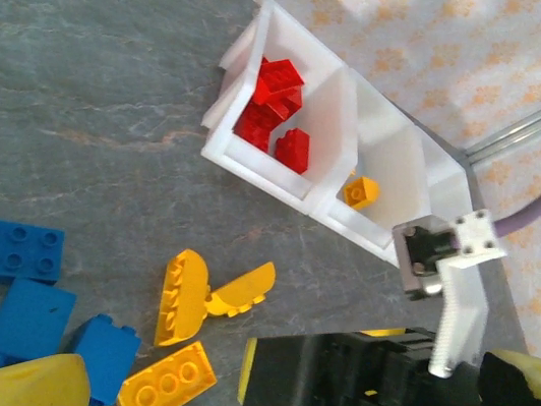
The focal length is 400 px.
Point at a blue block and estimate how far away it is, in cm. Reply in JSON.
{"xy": [1, 251], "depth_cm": 21.8}
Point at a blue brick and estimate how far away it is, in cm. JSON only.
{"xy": [108, 346], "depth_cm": 22.4}
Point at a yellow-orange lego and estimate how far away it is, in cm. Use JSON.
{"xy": [166, 386], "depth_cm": 25.7}
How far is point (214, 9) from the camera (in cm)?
46.1
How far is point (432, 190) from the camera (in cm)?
57.6
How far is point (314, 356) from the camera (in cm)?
17.5
